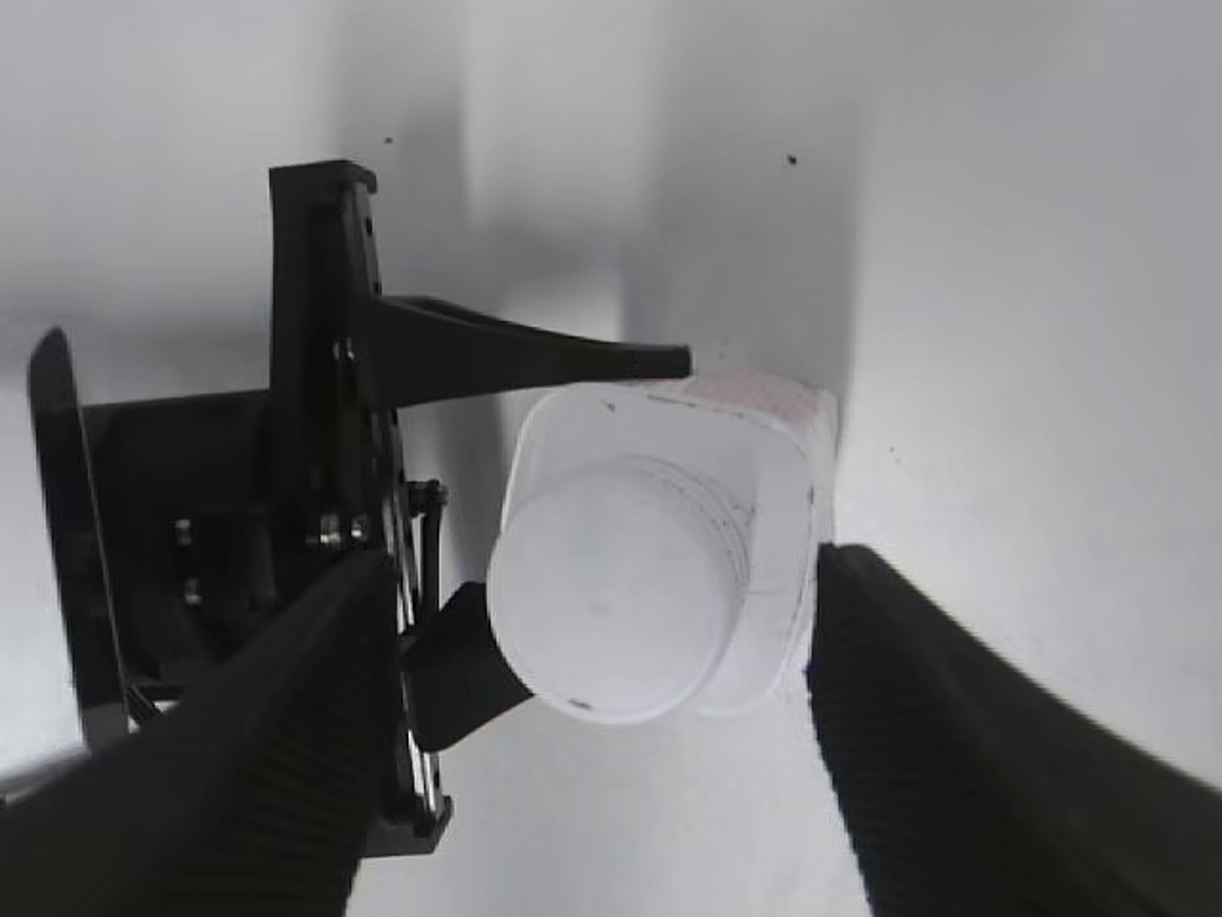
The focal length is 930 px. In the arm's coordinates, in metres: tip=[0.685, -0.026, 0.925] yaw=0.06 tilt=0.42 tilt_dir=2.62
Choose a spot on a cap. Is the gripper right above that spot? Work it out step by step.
Cap: pixel (615, 598)
Going straight down, the gripper lands at: (651, 568)
Error right in the picture: about -0.005 m
Error up in the picture: about -0.006 m
Picture right, in the arm's axes = (cos(yaw), sin(yaw)) = (cos(0.06), sin(0.06)) = (0.998, 0.060)
Picture up, in the arm's axes = (-sin(yaw), cos(yaw)) = (-0.060, 0.998)
Move = error right * picture right + error up * picture up = -0.005 * (0.998, 0.060) + (-0.006) * (-0.060, 0.998) = (-0.005, -0.006) m
Goal = tip + move = (0.685, -0.026) + (-0.005, -0.006) = (0.680, -0.032) m
Distance to move = sqrt((-0.005)^2 + (-0.006)^2) = 0.008 m
Lined up (within 0.02 m)? 0.008 < 0.02, so yes
